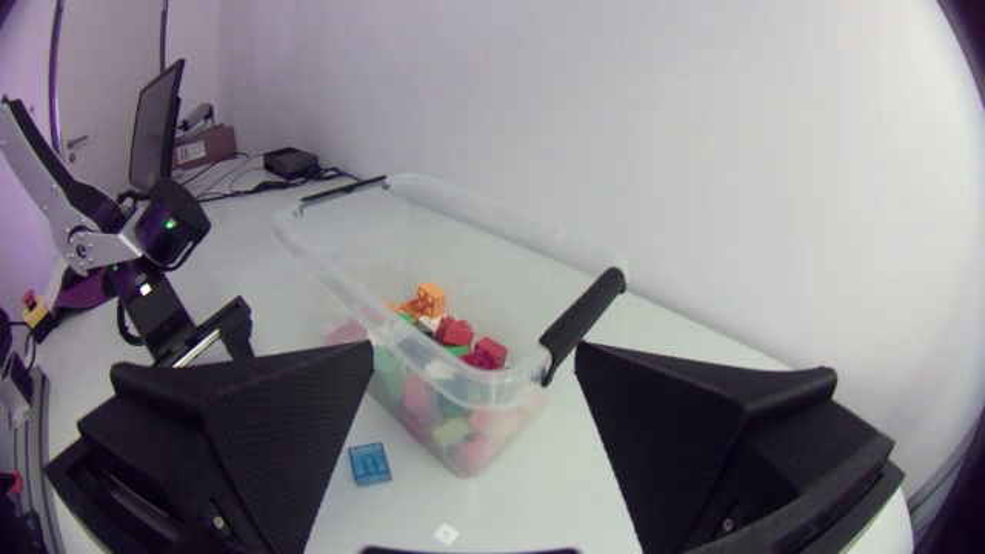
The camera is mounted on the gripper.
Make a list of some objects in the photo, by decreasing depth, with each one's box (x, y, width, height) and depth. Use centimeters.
- brown cardboard box: [172, 125, 65, 44], 163.9 cm
- orange toy block: [417, 283, 29, 34], 40.5 cm
- red toy block: [474, 337, 34, 31], 36.6 cm
- red toy block: [436, 315, 38, 31], 36.5 cm
- red toy block: [460, 349, 40, 20], 34.2 cm
- clear plastic storage box: [274, 174, 352, 303], 33.2 cm
- green toy block: [372, 346, 34, 57], 25.2 cm
- blue translucent toy block: [348, 443, 43, 43], 25.0 cm
- red toy block: [403, 372, 31, 47], 23.2 cm
- red toy block: [452, 432, 40, 45], 23.0 cm
- green toy block: [431, 419, 41, 32], 22.3 cm
- green toy block: [437, 394, 32, 25], 20.7 cm

